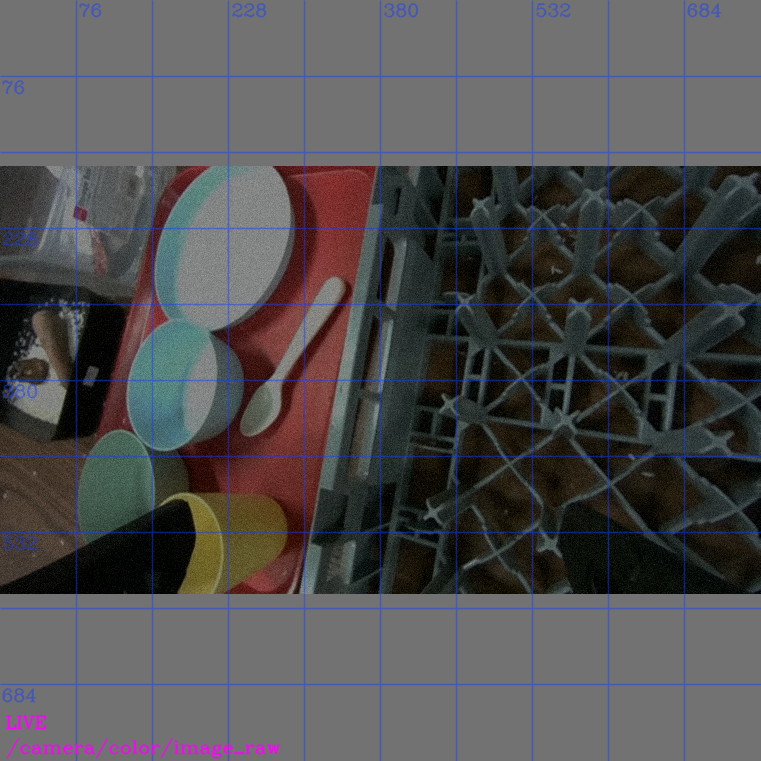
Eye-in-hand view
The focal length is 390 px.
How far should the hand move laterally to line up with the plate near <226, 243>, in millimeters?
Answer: 160 mm to the left
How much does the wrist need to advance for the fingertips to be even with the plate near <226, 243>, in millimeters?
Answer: around 353 mm
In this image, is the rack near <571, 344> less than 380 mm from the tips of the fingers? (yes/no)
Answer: yes
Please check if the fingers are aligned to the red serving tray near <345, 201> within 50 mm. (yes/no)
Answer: no
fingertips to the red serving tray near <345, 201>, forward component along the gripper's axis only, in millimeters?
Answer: around 312 mm
